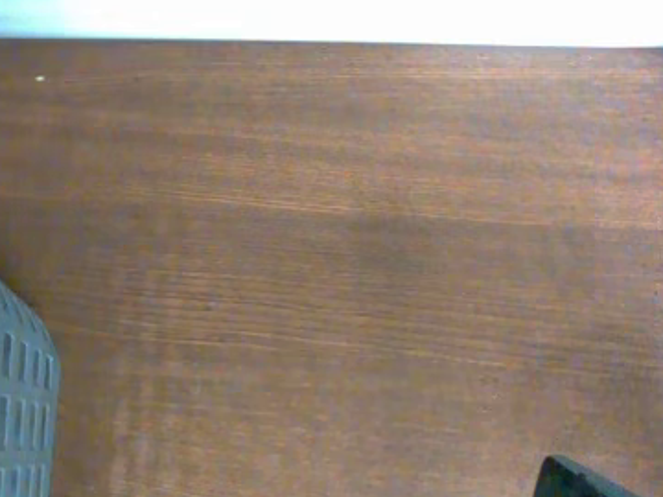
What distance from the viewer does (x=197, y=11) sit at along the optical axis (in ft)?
1.566

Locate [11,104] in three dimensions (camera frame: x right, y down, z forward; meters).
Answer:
(-0.270, -0.123, 0.479)

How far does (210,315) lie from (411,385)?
0.149 metres

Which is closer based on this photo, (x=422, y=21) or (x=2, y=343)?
(x=2, y=343)

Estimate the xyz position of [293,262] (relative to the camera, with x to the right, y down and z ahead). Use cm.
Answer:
(-2.9, 1.0, 44.2)

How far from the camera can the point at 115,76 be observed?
0.490 meters

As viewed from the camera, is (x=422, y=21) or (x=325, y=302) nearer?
(x=325, y=302)

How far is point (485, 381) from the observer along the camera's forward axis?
42.0cm

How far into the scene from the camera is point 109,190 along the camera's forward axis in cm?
45.6

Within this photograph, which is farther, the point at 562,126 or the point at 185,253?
the point at 562,126

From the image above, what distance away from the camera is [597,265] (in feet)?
1.477

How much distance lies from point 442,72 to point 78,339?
1.149 ft

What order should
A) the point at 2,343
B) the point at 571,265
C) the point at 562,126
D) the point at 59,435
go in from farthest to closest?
1. the point at 562,126
2. the point at 571,265
3. the point at 59,435
4. the point at 2,343

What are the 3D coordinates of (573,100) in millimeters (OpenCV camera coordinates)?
(181, -112, 493)

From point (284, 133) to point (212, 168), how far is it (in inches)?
2.48

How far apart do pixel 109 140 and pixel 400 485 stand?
340 millimetres

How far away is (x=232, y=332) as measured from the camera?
0.424 meters

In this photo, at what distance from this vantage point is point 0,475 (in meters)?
0.293

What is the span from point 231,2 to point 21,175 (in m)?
0.217

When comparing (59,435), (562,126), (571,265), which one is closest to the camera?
(59,435)

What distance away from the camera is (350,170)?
46.8 centimetres

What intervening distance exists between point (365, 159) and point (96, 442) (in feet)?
0.946

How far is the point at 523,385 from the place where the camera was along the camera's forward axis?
0.420 meters
